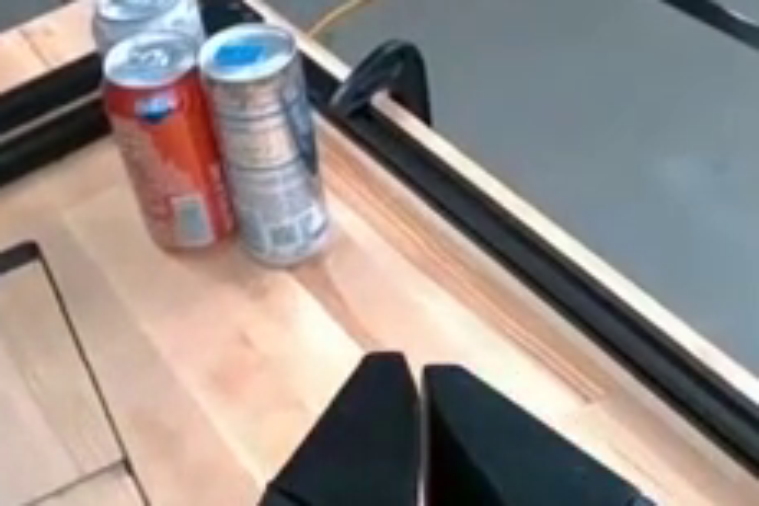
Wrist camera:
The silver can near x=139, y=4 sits 24.7 inches from the camera.
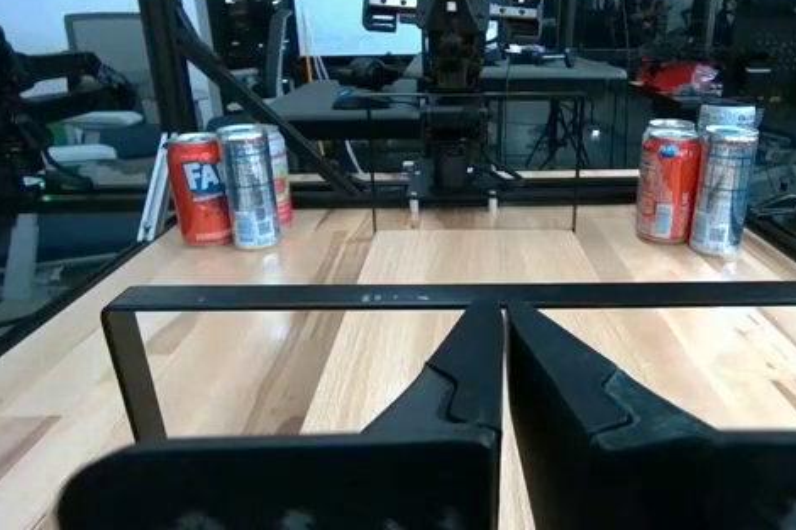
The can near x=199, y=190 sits 23.8 inches from the camera.
